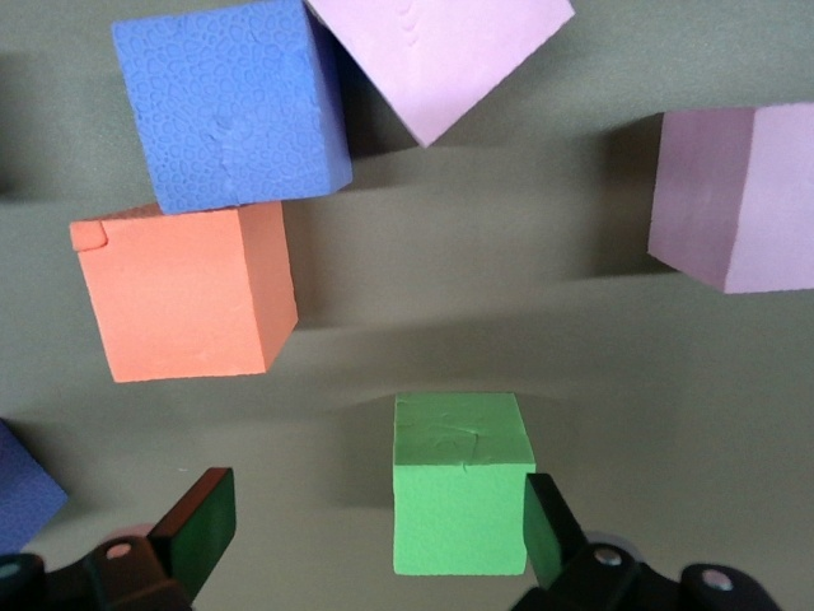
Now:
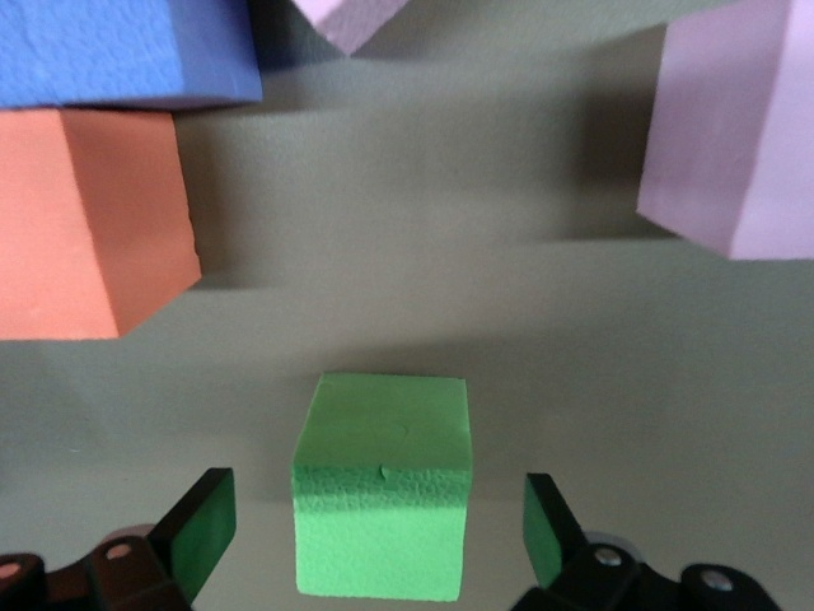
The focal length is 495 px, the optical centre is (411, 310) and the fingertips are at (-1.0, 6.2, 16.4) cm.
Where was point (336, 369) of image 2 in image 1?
[407, 390]
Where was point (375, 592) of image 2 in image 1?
[457, 570]
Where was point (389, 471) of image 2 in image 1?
[471, 467]
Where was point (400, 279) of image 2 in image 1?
[460, 314]
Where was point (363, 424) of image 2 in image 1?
[440, 432]
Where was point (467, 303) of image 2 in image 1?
[514, 331]
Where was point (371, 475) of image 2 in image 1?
[456, 471]
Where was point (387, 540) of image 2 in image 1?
[468, 525]
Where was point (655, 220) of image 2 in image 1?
[663, 260]
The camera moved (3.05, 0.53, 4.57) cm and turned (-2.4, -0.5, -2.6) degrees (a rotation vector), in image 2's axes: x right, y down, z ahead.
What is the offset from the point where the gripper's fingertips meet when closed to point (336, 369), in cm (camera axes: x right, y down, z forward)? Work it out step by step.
Same point in image 1: (407, 390)
Lens distortion: small
Corrected for the turn = (407, 390) rotated by (2.4, 0.5, 2.6) degrees = (408, 369)
Disparity in x = 408 - 336 = 72 px
Pixels from centre = 408 - 411 = -3 px
Depth = (focal length × move right - pixels from centre × move ahead) / disparity = (495 × 3.05 - (-3) × 4.57) / 72 = (1509.75 - (-13.71)) / 72 = 1523.46 / 72 = 21.2 cm
Right of the camera = (x - centre x) × depth / focal length = (336 - 411) × 21.2 / 495 = -3.2 cm
Down from the camera = (y - centre y) × depth / focal length = (369 - 310) × 21.2 / 495 = 2.5 cm
From the fingertips = (right, down, depth) - fingertips = (-3.2, 2.5, 21.2) - (-1.0, 6.2, 16.4) = (-2.2, -3.7, 4.8) cm
Between the fingers? no
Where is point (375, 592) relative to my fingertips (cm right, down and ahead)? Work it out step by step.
Same point in image 1: (457, 570)
Lens distortion: small
Corrected for the turn = (457, 570) rotated by (2.4, 0.5, 2.6) degrees = (449, 546)
Disparity in x = 449 - 375 = 74 px
Pixels from centre = 449 - 411 = 38 px
Depth = (focal length × move right - pixels from centre × move ahead) / disparity = (495 × 3.05 - 38 × 4.57) / 74 = (1509.75 - 173.66) / 74 = 1336.09 / 74 = 18.1 cm
Right of the camera = (x - centre x) × depth / focal length = (375 - 411) × 18.1 / 495 = -1.3 cm
Down from the camera = (y - centre y) × depth / focal length = (592 - 310) × 18.1 / 495 = 10.3 cm
From the fingertips = (right, down, depth) - fingertips = (-1.3, 10.3, 18.1) - (-1.0, 6.2, 16.4) = (-0.3, 4.1, 1.7) cm
Between the fingers? no
